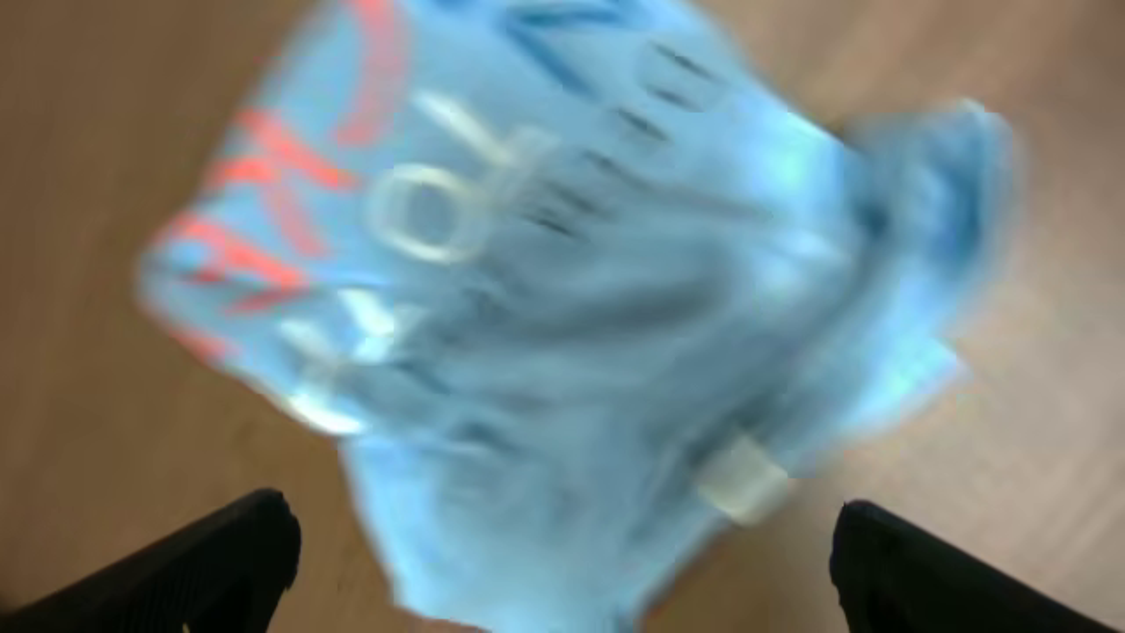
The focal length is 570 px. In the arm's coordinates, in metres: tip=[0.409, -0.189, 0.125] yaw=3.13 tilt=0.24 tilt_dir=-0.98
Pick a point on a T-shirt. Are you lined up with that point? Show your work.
T-shirt: pixel (580, 301)
Spot straight below the gripper: (606, 329)
Error right in the image ≈ -0.010 m
Error up in the image ≈ 0.010 m
Image right, in the arm's axes = (cos(yaw), sin(yaw)) = (cos(3.13), sin(3.13)) = (-1.000, 0.012)
Image up, in the arm's axes = (-sin(yaw), cos(yaw)) = (-0.012, -1.000)
Move = error right · image right + error up · image up = -0.010 · (-1.000, 0.012) + 0.010 · (-0.012, -1.000) = (0.010, -0.010) m
Target = tip + move = (0.409, -0.189) + (0.010, -0.010) = (0.419, -0.199) m
Distance to move = √(0.010² + (-0.010)²) = 0.014 m
Lined up (within 0.02 m)? 0.014 < 0.02, so yes
